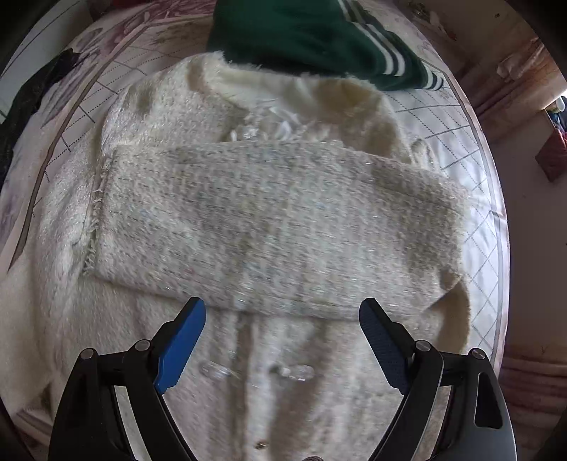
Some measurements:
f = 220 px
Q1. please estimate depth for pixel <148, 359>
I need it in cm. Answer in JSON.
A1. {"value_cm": 5.7}

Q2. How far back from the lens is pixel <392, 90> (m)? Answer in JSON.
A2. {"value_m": 0.285}

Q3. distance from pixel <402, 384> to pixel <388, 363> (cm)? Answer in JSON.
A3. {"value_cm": 1.4}

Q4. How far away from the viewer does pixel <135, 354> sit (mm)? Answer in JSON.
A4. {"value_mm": 57}

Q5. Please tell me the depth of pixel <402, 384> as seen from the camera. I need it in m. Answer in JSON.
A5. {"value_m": 0.057}

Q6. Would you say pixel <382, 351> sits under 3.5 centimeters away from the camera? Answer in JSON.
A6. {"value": false}

